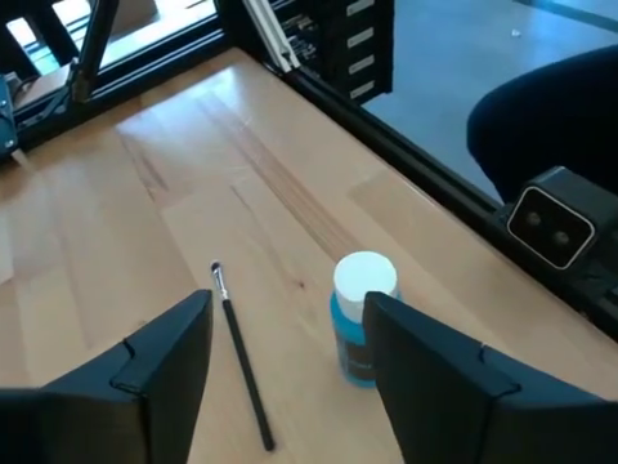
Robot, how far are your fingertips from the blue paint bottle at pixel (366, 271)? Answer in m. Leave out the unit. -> 0.084
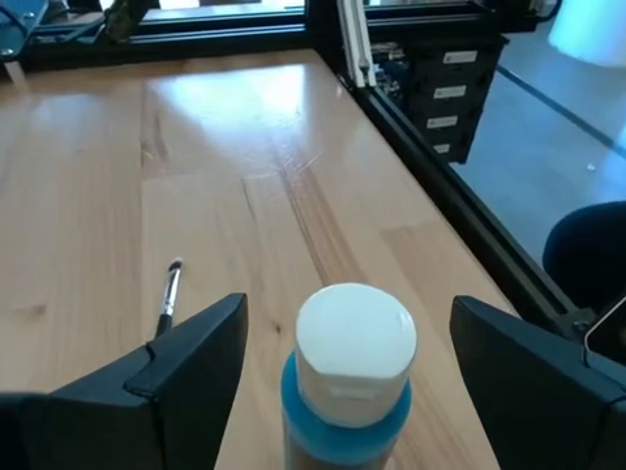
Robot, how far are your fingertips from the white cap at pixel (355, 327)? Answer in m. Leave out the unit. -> 0.017
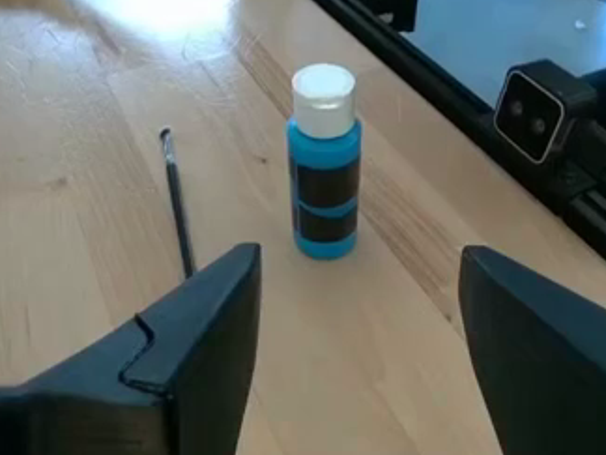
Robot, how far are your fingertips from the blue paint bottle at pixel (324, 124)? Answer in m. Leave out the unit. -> 0.152
